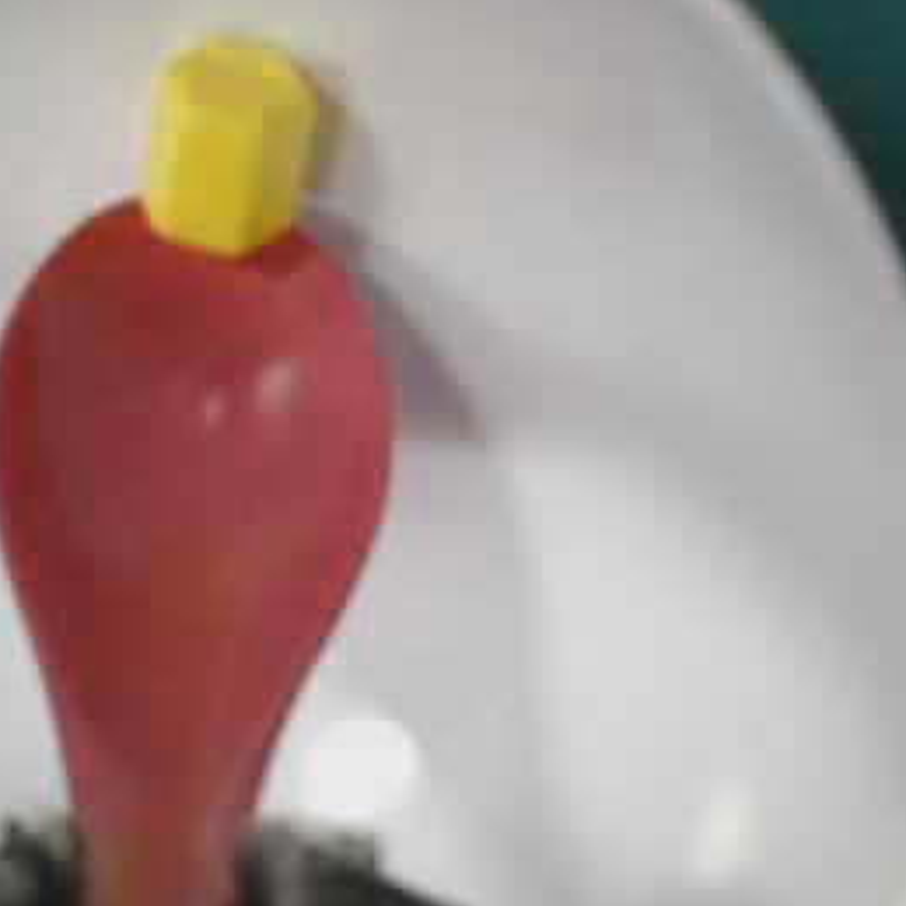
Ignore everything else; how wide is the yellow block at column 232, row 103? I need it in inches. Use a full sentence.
From the image, the width of the yellow block at column 232, row 103 is estimated at 0.5 inches.

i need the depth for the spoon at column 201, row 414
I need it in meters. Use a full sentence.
The spoon at column 201, row 414 has a depth from the camera of 0.191 meters.

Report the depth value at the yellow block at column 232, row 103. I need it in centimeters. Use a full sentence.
The camera sees the yellow block at column 232, row 103 at a depth of 19.3 centimeters.

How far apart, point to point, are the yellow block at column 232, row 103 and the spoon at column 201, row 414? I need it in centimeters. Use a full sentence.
The estimated distance from the spoon at column 201, row 414 to the yellow block at column 232, row 103 is 2.7 centimeters.

